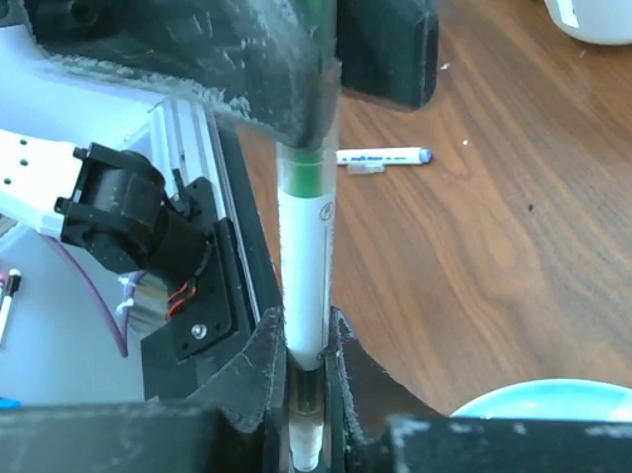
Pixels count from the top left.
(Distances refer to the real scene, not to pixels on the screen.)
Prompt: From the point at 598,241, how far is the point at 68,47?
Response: 31.1 cm

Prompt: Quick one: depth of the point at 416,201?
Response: 39.3 cm

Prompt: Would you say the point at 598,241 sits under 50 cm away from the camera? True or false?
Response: true

